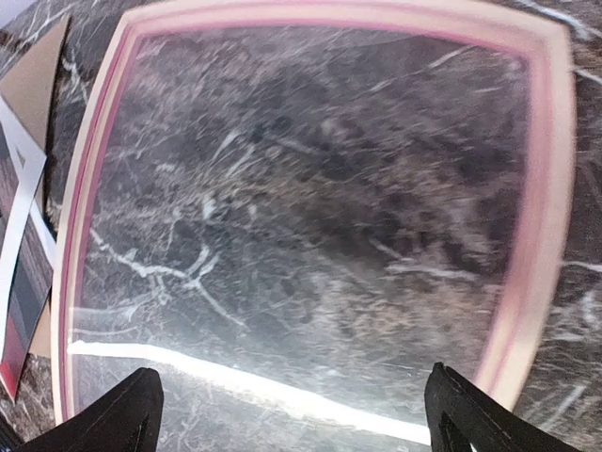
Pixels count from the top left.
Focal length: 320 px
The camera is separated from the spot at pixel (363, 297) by 16.5cm.
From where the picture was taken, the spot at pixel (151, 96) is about 21.8cm away.
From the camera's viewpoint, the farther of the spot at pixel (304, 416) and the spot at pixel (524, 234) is the spot at pixel (304, 416).
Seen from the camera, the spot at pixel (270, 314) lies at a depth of 18.0cm.
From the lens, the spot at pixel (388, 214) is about 16.4cm away.
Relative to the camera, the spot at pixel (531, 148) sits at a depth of 13.9cm.
